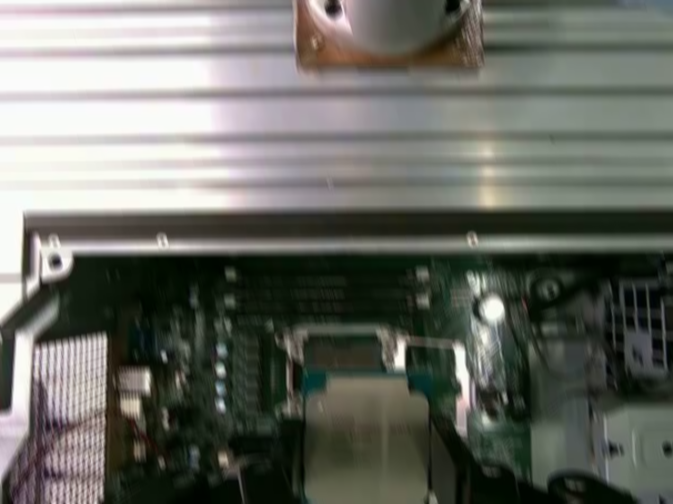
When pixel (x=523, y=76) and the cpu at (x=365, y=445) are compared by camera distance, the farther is pixel (x=523, y=76).
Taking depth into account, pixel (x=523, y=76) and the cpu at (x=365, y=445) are thirty-four centimetres apart.
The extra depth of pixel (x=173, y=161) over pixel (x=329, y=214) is eighteen centimetres.
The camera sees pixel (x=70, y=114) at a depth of thirty-eight centimetres.
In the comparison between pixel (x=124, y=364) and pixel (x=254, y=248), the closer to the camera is pixel (x=254, y=248).
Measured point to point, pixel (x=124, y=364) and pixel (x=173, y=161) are seventeen centimetres apart.
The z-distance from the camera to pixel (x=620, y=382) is twenty-nine centimetres.
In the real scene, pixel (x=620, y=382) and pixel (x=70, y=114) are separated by forty-eight centimetres, point to point.
